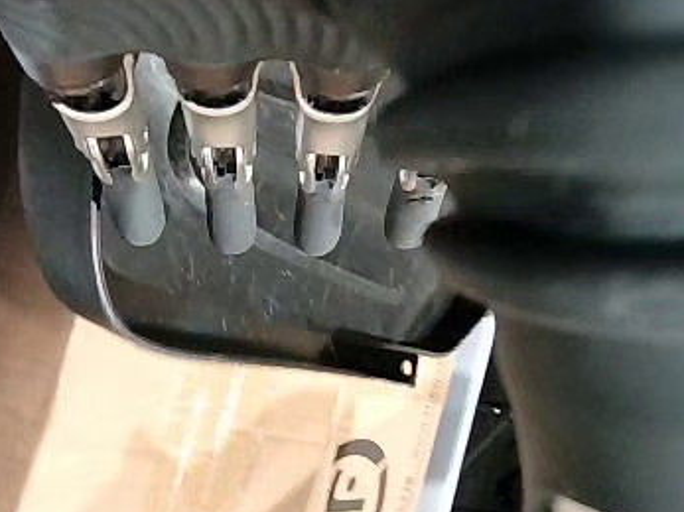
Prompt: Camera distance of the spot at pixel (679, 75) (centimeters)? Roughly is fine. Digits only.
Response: 5

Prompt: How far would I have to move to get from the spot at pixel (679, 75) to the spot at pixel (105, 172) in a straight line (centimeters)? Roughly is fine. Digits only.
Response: 12

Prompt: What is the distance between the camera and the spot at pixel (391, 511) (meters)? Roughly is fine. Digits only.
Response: 0.35

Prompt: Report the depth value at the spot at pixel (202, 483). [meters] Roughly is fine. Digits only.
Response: 0.22

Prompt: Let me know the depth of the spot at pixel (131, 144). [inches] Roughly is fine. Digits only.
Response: 5

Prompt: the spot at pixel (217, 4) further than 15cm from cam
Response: No.

